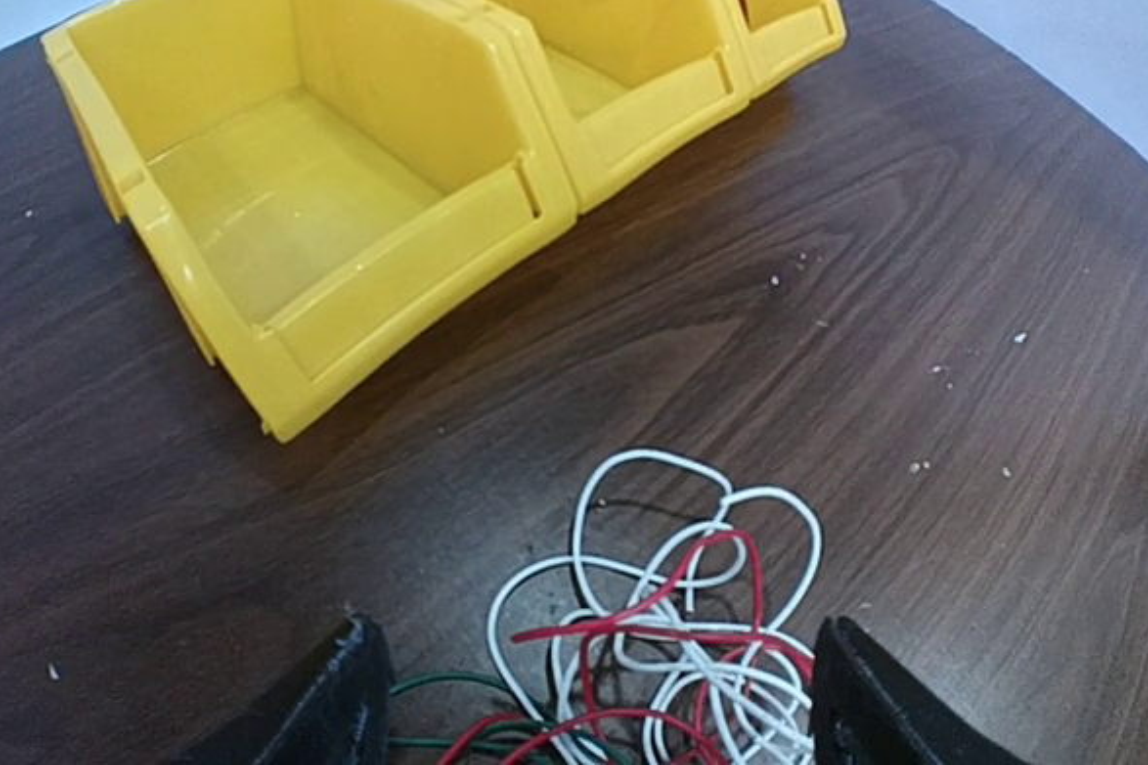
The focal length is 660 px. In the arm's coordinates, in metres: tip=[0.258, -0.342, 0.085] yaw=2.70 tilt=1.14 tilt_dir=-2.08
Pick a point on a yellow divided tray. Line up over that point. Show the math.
Yellow divided tray: at (323, 149)
Spot straight below the gripper: (557, 704)
Gap right in the picture ≈ -0.109 m
Gap up in the picture ≈ 0.198 m
Picture right, in the arm's axes = (cos(yaw), sin(yaw)) = (cos(2.70), sin(2.70)) = (-0.904, 0.427)
Picture up, in the arm's axes = (-sin(yaw), cos(yaw)) = (-0.427, -0.904)
Move = gap right · picture right + gap up · picture up = -0.109 · (-0.904, 0.427) + 0.198 · (-0.427, -0.904) = (0.014, -0.226) m
New position = tip + move = (0.258, -0.342) + (0.014, -0.226) = (0.272, -0.568) m
Length of the move = √(0.014² + (-0.226)²) = 0.226 m
Already lined up (within 0.02 m)? 0.226 ≥ 0.02, so no
